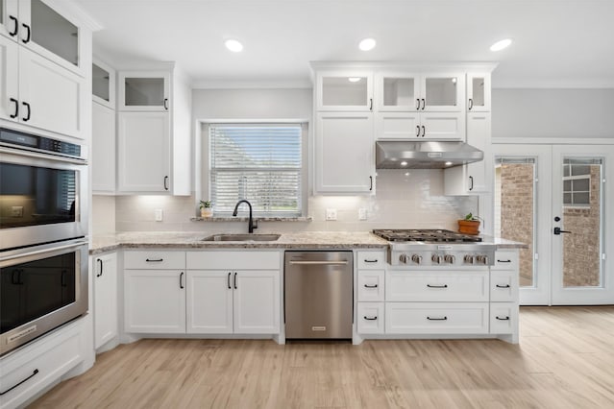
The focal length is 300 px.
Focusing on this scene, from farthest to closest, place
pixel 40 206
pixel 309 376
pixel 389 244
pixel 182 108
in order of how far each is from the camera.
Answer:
1. pixel 182 108
2. pixel 389 244
3. pixel 309 376
4. pixel 40 206

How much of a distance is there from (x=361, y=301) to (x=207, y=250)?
1388mm

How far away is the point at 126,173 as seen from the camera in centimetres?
297

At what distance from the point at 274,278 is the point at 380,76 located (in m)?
2.15

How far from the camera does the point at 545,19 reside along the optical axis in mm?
2244

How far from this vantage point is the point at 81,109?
209 cm

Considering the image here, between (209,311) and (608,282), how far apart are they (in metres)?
4.42

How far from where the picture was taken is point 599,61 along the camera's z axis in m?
2.97

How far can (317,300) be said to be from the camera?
2568 millimetres

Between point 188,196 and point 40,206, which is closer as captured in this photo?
point 40,206

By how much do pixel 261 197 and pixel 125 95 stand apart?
1677 mm

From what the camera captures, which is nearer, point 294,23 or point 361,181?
point 294,23

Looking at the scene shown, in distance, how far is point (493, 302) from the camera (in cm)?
259

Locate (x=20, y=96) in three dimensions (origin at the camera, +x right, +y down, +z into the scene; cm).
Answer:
(-159, -60, 168)

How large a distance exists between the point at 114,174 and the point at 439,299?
322 centimetres

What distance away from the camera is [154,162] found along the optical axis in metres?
2.97

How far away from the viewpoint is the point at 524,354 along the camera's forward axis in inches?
95.4

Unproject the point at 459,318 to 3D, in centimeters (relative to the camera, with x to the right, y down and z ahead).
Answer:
(131, 97, 259)

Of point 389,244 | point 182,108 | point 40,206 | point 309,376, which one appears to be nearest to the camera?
point 40,206

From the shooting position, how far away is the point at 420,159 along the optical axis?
2.74 metres

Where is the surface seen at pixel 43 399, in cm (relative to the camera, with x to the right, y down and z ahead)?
(-163, 121, 189)

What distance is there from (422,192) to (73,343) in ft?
10.8

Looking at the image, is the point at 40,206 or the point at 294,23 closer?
the point at 40,206
